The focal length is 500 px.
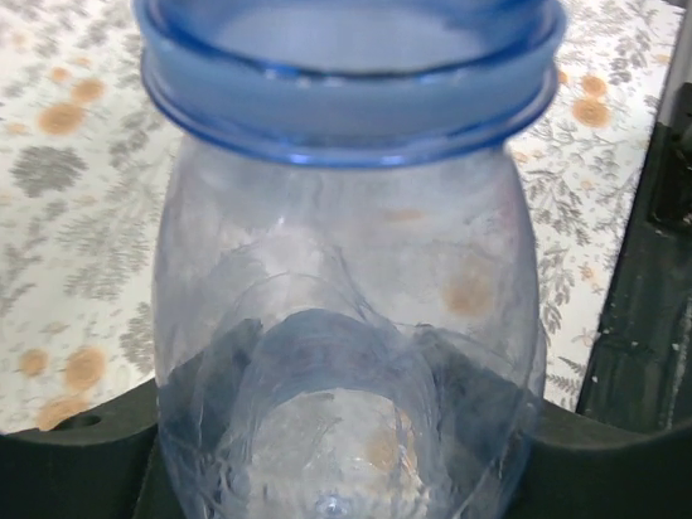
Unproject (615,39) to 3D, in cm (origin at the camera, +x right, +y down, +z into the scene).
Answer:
(31.4, -25.5, 57.8)

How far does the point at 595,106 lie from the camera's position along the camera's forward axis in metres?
0.526

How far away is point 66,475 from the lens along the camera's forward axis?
0.046 m

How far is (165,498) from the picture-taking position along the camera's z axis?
0.228ft

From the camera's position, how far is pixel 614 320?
0.417m

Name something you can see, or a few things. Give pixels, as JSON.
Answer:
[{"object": "bottle", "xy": [346, 383]}]

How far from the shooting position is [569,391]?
0.385m

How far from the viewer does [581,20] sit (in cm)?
58.8

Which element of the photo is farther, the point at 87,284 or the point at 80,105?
the point at 80,105

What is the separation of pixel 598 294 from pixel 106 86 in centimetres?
50.4

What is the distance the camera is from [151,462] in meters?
0.064

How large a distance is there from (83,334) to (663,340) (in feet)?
1.548

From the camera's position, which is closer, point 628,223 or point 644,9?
point 628,223

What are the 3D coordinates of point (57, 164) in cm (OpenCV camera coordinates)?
(-26.2, -8.6, 44.6)

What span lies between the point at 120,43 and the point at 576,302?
51.7 cm

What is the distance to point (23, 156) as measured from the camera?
447 mm

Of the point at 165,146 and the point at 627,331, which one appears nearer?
the point at 627,331
